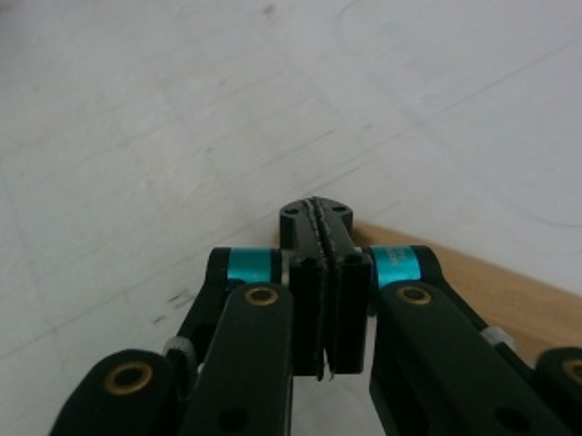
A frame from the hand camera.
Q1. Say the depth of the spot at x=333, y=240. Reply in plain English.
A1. By my estimate, the spot at x=333, y=240 is 8.3 cm from the camera.

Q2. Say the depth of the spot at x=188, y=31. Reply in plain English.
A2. By my estimate, the spot at x=188, y=31 is 18.4 cm from the camera.

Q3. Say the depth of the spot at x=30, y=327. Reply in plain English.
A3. By my estimate, the spot at x=30, y=327 is 11.8 cm from the camera.

